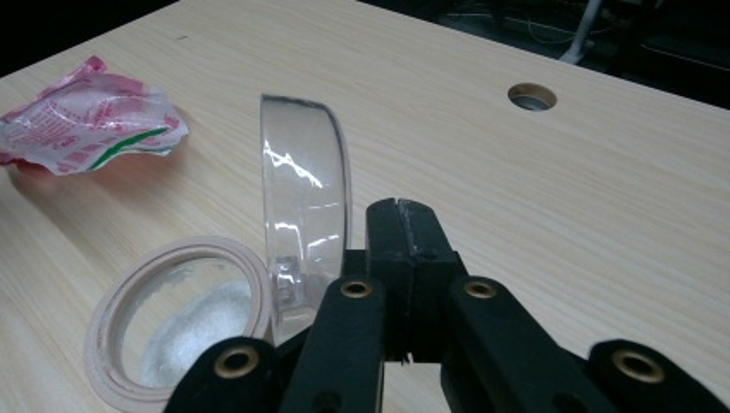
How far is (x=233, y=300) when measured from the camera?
0.197 metres

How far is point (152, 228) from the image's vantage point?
305mm

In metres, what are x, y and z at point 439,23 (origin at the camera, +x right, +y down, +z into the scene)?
(0.351, -0.851, 1.733)

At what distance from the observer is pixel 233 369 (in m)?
0.057

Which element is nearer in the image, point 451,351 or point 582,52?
point 451,351

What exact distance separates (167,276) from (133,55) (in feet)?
1.406

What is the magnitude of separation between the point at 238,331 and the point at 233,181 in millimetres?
178

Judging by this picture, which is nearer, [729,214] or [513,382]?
[513,382]

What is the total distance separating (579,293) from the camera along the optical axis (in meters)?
0.253

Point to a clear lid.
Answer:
[307, 202]

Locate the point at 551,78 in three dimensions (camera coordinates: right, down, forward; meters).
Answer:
(0.207, -0.141, 0.411)

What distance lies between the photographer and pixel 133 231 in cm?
30.4

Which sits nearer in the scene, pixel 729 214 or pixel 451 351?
pixel 451 351

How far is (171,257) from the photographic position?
0.585ft

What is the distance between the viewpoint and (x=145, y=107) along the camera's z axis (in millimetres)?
346

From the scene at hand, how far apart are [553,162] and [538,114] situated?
68 millimetres

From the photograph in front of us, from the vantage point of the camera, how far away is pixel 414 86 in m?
0.412

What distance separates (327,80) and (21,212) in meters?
0.315
